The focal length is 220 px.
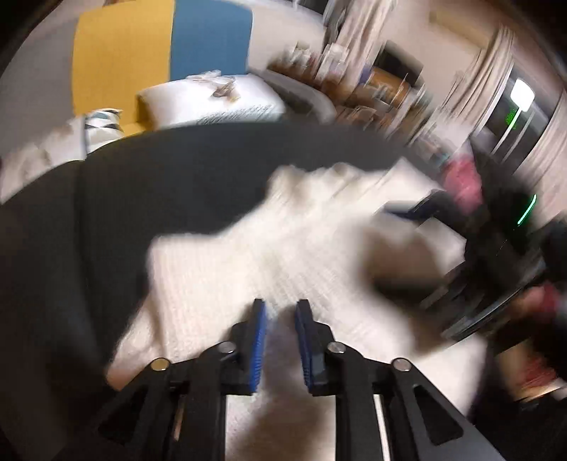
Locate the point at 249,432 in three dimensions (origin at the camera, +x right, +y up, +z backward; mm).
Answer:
(-14, -90, -77)

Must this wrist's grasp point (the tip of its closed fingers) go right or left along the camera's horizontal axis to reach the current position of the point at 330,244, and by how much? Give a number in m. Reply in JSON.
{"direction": "right", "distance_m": 0.043}

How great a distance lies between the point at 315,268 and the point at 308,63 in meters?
1.46

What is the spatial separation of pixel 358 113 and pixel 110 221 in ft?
5.06

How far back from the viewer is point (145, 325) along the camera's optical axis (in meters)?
0.10

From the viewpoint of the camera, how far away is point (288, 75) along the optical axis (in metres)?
1.04

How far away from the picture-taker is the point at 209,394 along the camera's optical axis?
0.178 ft

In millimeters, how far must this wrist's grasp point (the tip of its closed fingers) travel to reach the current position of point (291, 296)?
10

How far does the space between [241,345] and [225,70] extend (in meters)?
1.02

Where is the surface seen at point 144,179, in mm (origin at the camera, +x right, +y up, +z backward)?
(-141, 70, -189)

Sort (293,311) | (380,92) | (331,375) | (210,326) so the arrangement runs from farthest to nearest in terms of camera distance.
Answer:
(380,92) > (293,311) > (210,326) > (331,375)

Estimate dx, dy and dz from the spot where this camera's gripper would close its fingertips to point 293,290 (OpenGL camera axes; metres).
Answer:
(0.010, 0.006, -0.009)

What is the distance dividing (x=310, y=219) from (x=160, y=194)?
0.14 metres

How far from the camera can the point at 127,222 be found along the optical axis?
0.16 metres

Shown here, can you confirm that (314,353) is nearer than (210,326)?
Yes

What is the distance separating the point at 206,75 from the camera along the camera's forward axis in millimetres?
624

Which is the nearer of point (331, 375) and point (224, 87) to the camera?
point (331, 375)

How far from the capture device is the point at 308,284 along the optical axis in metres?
0.15

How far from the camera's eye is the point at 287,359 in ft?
0.35

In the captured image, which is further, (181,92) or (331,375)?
(181,92)

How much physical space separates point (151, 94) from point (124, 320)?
761mm

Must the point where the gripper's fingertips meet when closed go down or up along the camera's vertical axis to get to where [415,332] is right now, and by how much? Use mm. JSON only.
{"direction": "down", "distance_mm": 26}

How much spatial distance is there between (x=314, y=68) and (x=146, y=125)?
1052mm

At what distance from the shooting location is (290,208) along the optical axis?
195 mm

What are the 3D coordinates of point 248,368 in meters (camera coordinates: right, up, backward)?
(-0.011, -0.044, -0.070)

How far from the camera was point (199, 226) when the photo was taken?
0.565 ft

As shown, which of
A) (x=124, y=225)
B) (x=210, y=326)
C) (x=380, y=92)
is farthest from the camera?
(x=380, y=92)
